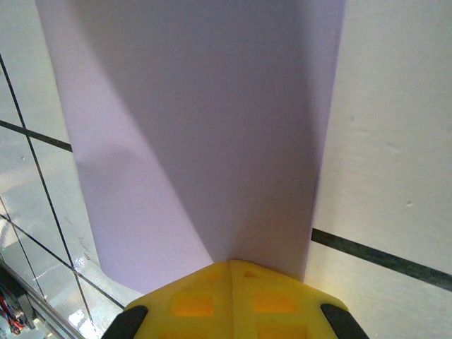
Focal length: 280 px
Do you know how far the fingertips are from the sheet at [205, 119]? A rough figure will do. About 5 centimetres.
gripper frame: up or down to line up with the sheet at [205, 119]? Up.
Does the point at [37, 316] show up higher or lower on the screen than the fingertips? Lower.
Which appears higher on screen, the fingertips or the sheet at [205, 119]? The sheet at [205, 119].
